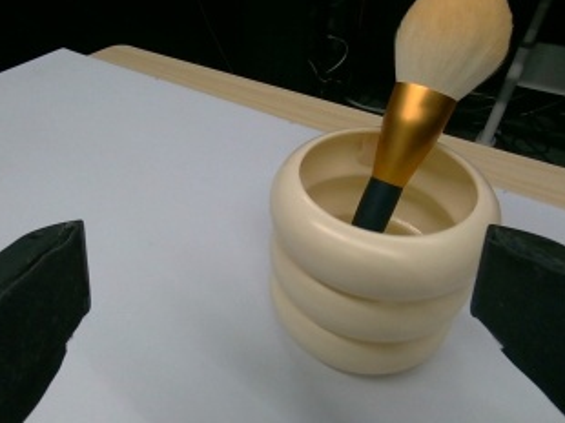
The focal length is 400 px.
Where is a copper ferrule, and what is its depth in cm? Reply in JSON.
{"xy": [418, 110], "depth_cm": 17.9}
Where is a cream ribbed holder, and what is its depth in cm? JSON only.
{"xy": [370, 290], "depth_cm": 16.1}
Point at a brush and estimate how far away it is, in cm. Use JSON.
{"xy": [454, 33], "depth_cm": 16.7}
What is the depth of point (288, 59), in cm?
142.8
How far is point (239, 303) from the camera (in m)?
0.246
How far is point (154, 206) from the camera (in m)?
0.317
